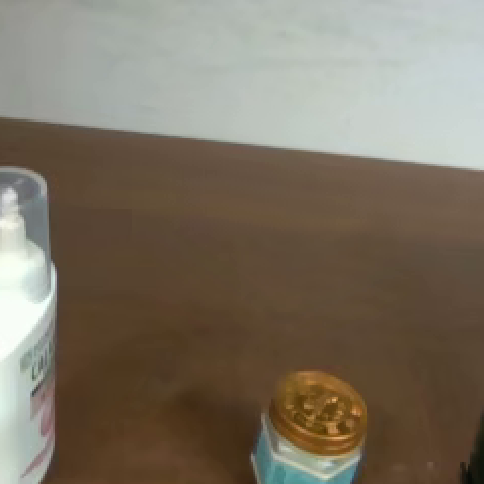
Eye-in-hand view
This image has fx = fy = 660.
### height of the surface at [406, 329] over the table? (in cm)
0.0 centimetres

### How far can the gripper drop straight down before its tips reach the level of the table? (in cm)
17.1 centimetres

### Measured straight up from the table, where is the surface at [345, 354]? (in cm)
0.0 centimetres

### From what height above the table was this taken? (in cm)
24.7 centimetres

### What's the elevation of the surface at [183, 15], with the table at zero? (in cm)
11.3 centimetres

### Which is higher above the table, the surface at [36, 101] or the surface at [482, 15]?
the surface at [482, 15]

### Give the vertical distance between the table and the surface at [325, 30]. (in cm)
11.4 centimetres

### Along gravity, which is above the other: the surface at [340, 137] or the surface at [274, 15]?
the surface at [274, 15]

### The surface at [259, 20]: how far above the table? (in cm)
11.6 centimetres

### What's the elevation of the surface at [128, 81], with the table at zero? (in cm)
4.8 centimetres

